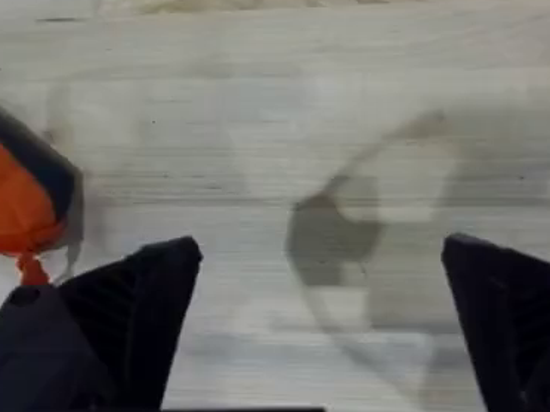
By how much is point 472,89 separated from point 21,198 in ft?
0.997

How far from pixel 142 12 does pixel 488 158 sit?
0.855 ft

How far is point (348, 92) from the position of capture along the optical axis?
0.366 metres

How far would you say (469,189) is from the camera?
353mm

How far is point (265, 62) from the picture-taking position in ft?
1.235

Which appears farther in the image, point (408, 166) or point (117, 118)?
point (117, 118)

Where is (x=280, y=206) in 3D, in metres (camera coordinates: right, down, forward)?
(0.004, 0.000, 0.381)

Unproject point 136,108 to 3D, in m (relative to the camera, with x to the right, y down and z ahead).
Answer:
(-0.098, -0.070, 0.398)

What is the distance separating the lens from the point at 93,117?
40.5cm

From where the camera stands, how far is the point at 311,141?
373 millimetres

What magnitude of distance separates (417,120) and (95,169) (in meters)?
0.234

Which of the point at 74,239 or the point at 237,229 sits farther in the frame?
the point at 74,239

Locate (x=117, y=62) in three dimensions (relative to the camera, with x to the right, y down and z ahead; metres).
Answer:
(-0.112, -0.103, 0.399)

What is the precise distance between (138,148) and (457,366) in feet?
0.896

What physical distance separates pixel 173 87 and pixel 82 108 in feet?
0.234

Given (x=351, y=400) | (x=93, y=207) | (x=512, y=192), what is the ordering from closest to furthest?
1. (x=512, y=192)
2. (x=351, y=400)
3. (x=93, y=207)

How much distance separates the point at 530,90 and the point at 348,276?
173 mm

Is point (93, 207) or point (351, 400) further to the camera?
point (93, 207)

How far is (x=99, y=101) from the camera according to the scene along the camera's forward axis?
1.323ft

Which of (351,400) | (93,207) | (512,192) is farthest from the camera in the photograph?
(93,207)

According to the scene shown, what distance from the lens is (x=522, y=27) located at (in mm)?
340

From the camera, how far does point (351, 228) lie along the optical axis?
372 mm

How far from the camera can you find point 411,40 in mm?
355
